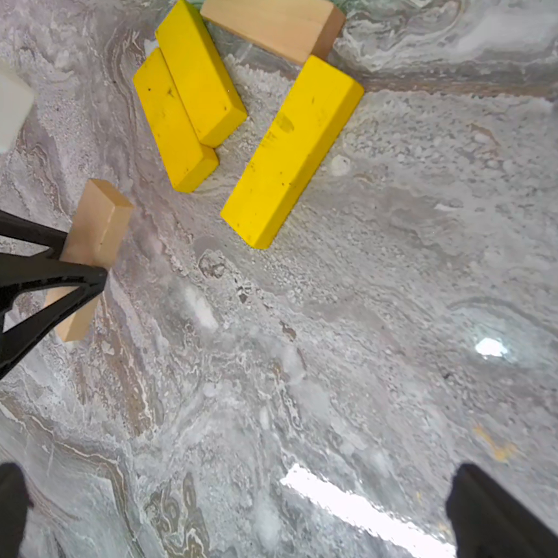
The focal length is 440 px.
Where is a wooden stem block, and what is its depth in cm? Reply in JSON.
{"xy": [104, 209], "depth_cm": 24.2}
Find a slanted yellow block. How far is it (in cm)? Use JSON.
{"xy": [203, 82], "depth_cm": 26.1}
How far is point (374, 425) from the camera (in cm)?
19.4
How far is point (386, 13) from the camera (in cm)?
20.7
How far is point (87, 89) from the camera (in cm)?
36.7
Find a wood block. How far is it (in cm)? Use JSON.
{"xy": [294, 23], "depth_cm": 22.4}
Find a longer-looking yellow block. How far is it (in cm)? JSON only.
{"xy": [324, 96], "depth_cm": 20.8}
